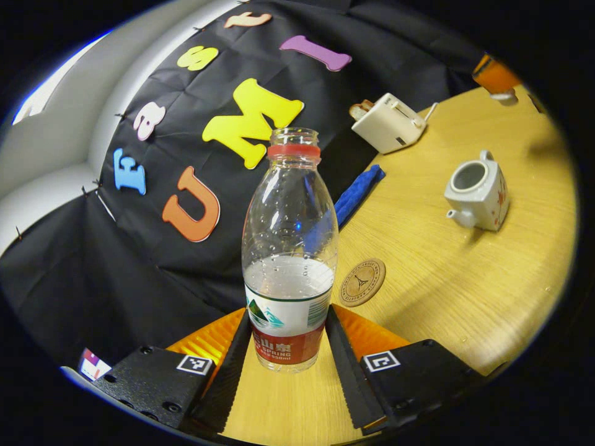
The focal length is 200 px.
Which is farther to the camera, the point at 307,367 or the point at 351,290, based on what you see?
the point at 351,290

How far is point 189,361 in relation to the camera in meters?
0.06

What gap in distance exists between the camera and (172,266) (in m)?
0.72

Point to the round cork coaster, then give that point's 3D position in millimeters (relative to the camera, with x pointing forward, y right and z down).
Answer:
[362, 282], at (283, 102, 104)

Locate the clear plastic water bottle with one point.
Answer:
(289, 248)

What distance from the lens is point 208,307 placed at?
0.73 meters

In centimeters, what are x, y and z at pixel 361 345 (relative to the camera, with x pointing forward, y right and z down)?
(8.4, 3.5, 7.5)

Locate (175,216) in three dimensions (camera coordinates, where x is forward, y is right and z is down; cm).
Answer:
(69.3, -49.5, -3.3)

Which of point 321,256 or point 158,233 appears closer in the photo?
point 321,256

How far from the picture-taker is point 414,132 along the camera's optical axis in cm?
39.2

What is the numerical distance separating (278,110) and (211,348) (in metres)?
0.70

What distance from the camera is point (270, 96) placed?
1.808 ft

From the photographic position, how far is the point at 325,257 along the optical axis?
4.14 inches

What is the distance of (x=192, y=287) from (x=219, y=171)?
1.861 feet

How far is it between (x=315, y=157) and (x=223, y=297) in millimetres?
836

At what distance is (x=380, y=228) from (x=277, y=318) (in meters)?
0.31

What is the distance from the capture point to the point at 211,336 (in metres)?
0.09

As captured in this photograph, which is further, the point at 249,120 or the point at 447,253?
the point at 249,120

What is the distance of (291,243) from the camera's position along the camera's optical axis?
0.319ft
